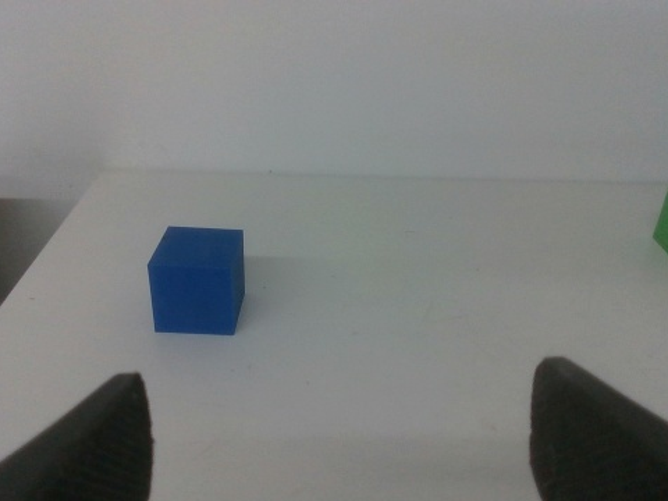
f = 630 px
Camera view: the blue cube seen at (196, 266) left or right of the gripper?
left
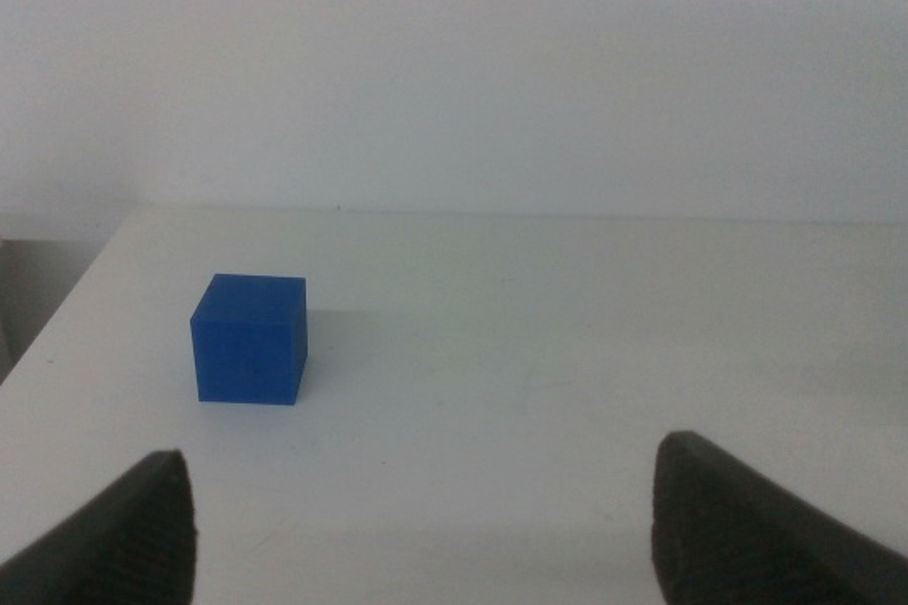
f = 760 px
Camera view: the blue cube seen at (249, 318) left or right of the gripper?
left
